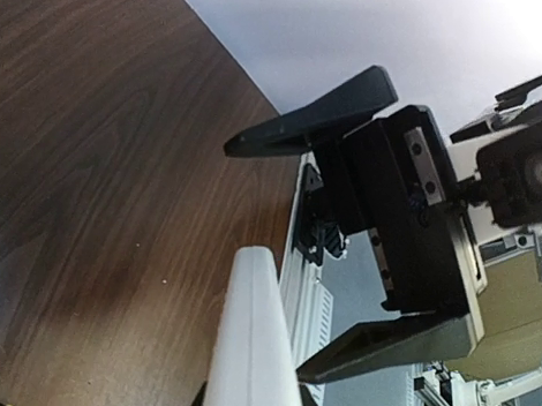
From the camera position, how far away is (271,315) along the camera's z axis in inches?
3.68

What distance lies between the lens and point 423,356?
148 millimetres

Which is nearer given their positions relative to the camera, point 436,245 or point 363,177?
point 436,245

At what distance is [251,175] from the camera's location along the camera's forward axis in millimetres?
540

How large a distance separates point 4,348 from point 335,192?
235mm

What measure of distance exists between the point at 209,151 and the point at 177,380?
0.910 ft

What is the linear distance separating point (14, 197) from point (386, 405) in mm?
671

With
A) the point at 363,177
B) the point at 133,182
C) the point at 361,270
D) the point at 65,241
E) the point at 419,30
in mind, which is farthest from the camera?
the point at 361,270

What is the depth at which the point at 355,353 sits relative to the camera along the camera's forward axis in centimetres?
14.6

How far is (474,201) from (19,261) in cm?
29.4

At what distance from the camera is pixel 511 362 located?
226.5 centimetres

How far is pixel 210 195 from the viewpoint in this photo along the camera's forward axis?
0.45 meters

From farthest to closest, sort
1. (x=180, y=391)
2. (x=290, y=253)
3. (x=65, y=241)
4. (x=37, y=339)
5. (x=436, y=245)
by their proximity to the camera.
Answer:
(x=290, y=253), (x=180, y=391), (x=65, y=241), (x=37, y=339), (x=436, y=245)

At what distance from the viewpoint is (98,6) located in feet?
1.31

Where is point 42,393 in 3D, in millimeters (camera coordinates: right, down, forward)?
(-155, 132, 211)

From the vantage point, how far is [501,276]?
2.54 m

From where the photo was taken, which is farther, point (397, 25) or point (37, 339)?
point (397, 25)

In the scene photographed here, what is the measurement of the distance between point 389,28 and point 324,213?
343 millimetres

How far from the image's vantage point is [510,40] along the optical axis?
1.912ft

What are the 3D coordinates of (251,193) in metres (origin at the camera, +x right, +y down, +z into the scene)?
(-0.026, -0.013, 0.524)

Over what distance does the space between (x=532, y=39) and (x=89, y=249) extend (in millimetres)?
776

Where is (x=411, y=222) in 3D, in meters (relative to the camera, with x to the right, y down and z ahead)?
(0.068, 0.009, 0.181)

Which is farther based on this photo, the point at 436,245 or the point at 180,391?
the point at 180,391
